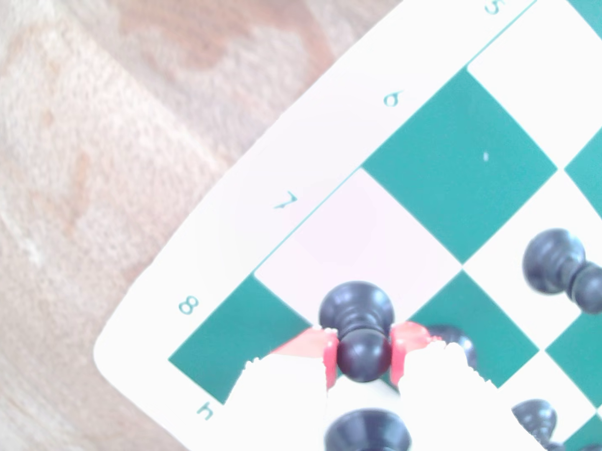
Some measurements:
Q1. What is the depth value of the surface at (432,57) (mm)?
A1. 115 mm

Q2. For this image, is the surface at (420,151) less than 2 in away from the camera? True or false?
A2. False

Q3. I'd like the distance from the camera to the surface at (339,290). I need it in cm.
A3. 13 cm

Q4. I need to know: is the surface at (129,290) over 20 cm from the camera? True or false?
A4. False

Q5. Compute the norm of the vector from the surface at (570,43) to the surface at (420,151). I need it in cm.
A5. 5 cm

